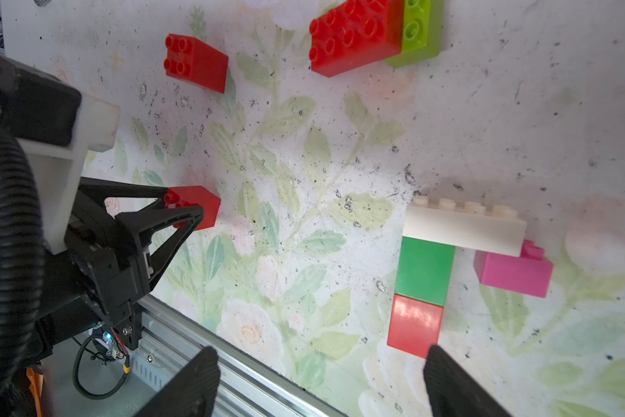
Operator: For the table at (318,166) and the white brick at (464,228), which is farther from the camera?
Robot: The table
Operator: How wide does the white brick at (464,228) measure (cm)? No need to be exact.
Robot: 3 cm
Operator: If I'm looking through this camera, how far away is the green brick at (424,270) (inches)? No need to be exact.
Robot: 6 in
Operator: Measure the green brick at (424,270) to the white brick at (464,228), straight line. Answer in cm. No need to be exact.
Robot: 3 cm
